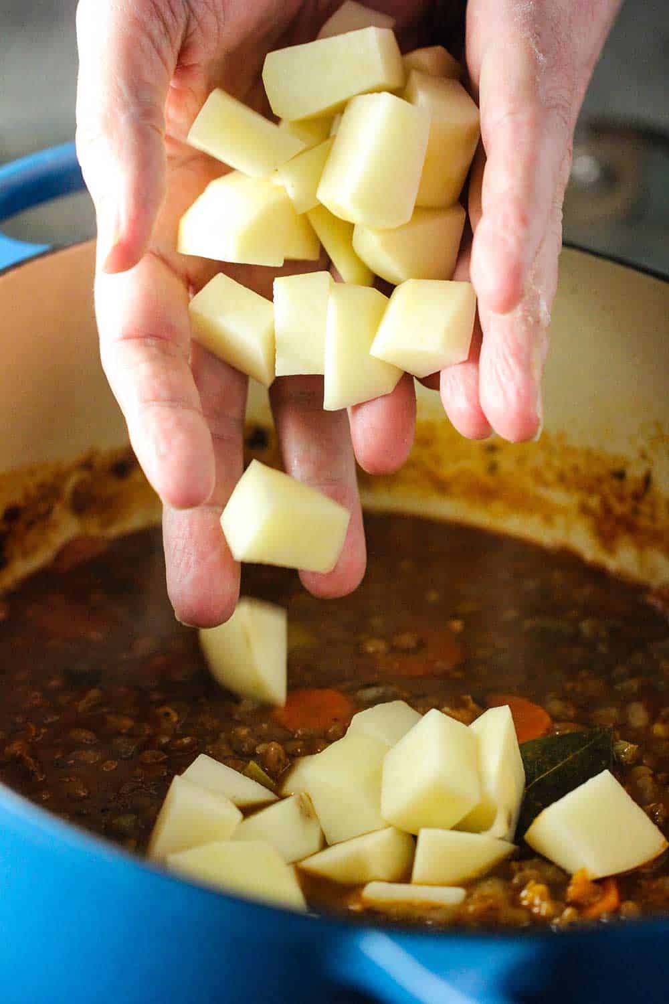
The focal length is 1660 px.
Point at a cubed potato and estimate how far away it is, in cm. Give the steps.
Location: (331, 72)
Edges: (266, 90), (399, 52)
Size in pixels = sqrt((399 - 266)^2 + (90 - 52)^2) = 138 px
True size ≈ 3.3 cm
Distance from the camera = focal length * true size / size in pixels = 1660 * 3.3 / 138 = 39.7 cm
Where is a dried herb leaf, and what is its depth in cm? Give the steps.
Location: (560, 767)
Edges: (518, 824), (609, 727)
Size in pixels = sqrt((609 - 518)^2 + (824 - 727)^2) = 133 px
True size ≈ 3.1 cm
Distance from the camera = focal length * true size / size in pixels = 1660 * 3.1 / 133 = 38.7 cm
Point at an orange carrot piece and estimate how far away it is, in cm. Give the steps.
Location: (315, 709)
Edges: (274, 714), (354, 705)
Size in pixels = sqrt((354 - 274)^2 + (714 - 705)^2) = 81 px
True size ≈ 2.0 cm
Distance from the camera = focal length * true size / size in pixels = 1660 * 2.0 / 81 = 41.0 cm
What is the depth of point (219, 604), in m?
0.38
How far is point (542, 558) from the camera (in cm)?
47.7
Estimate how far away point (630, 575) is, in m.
0.48
